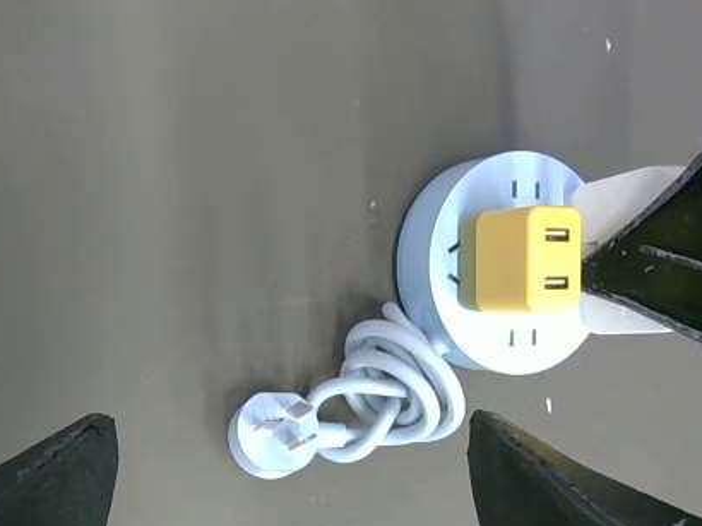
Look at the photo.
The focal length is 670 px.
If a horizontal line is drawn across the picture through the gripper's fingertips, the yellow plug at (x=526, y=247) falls above it.
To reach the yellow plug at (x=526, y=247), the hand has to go right.
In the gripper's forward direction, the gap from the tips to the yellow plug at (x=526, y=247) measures 0.106 m.
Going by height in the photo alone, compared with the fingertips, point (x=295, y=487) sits lower.
